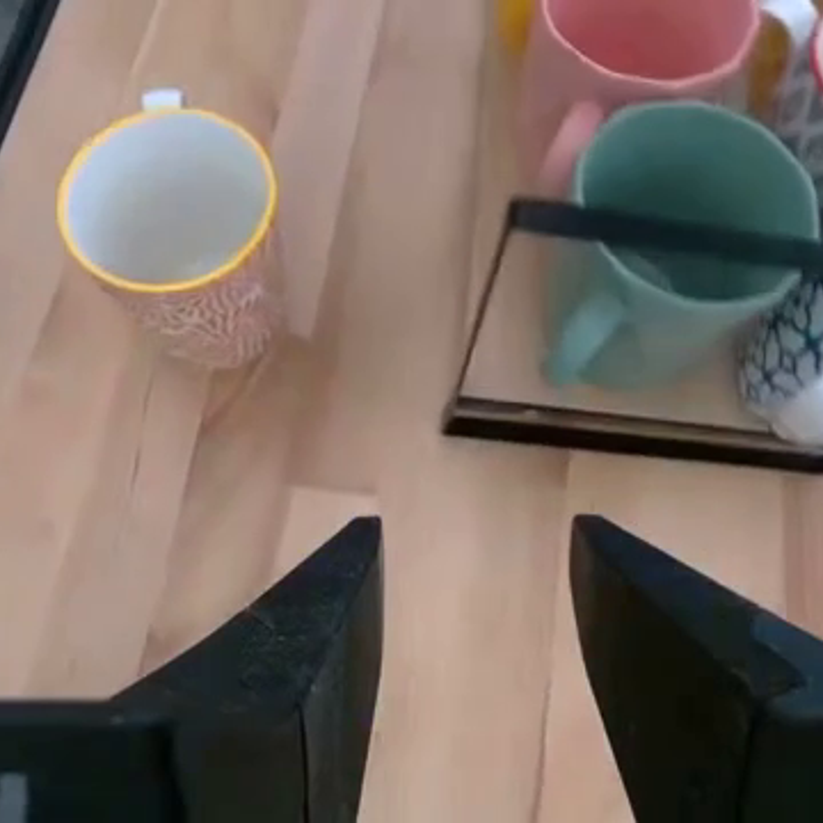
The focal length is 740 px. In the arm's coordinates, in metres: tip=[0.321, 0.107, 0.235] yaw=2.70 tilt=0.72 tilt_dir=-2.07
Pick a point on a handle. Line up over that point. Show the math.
Handle: pixel (595, 318)
Going straight down, the gripper lands at: (407, 646)
Gap right in the image ~ 0.059 m
Gap up in the image ~ 0.102 m
Image right, in the arm's axes = (cos(yaw), sin(yaw)) = (cos(2.70), sin(2.70)) = (-0.904, 0.427)
Image up, in the arm's axes = (-sin(yaw), cos(yaw)) = (-0.427, -0.904)
Move = gap right * image right + gap up * image up = 0.059 * (-0.904, 0.427) + 0.102 * (-0.427, -0.904) = (-0.097, -0.067) m
Target = tip + move = (0.321, 0.107) + (-0.097, -0.067) = (0.224, 0.040) m
Length of the move = sqrt((-0.097)**2 + (-0.067)**2) = 0.118 m
Lined up before the move (within 0.02 m)? 0.118 >= 0.02, so no
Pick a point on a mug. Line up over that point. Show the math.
Mug: pixel (170, 186)
Going straight down, the gripper lands at: (407, 646)
Gap right in the image ~ -0.109 m
Gap up in the image ~ 0.188 m
Image right, in the arm's axes = (cos(yaw), sin(yaw)) = (cos(2.70), sin(2.70)) = (-0.904, 0.427)
Image up, in the arm's axes = (-sin(yaw), cos(yaw)) = (-0.427, -0.904)
Move = gap right * image right + gap up * image up = -0.109 * (-0.904, 0.427) + 0.188 * (-0.427, -0.904) = (0.018, -0.216) m
Target = tip + move = (0.321, 0.107) + (0.018, -0.216) = (0.339, -0.109) m
Length of the move = sqrt(0.018**2 + (-0.216)**2) = 0.217 m
Lined up before the move (within 0.02 m)? 0.217 >= 0.02, so no
